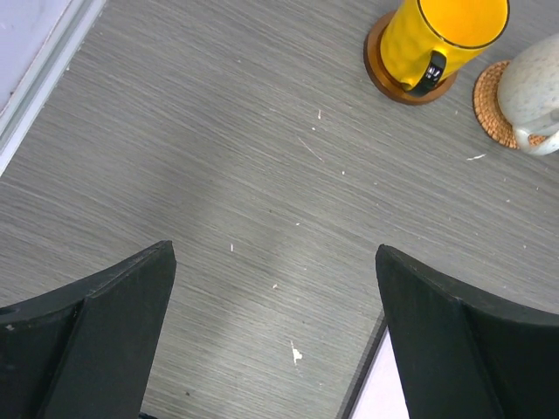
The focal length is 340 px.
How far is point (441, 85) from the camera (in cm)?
37.3
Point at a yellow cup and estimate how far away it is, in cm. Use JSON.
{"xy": [431, 37], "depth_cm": 28.7}
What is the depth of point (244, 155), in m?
0.34
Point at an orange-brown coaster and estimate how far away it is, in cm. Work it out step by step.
Position in the image: (493, 122)
Edges: (490, 66), (497, 142)
Size in the image = sqrt((497 - 490)^2 + (142 - 66)^2) = 76 px
Actual size ≈ 9.0 cm
Distance = focal length * actual size / size in the image = 340 * 9.0 / 76 = 40.3 cm
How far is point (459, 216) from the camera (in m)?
0.37
